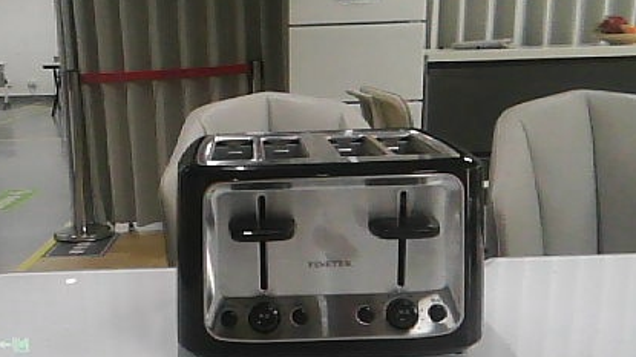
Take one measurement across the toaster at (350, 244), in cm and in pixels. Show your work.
Real span ~ 25.3 cm
Opposite edges: (178, 244), (481, 244)
Span in pixels = 481 - 178 = 303 px
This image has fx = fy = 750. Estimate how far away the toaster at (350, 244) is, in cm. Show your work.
Depth = focal length * real span / span in pixels = 750 * 25.3 / 303 = 62.6 cm
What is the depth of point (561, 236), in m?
1.402
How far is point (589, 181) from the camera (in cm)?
143.4
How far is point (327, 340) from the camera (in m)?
0.629
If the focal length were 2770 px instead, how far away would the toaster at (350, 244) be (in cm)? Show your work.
Depth = focal length * real span / span in pixels = 2770 * 25.3 / 303 = 231.3 cm
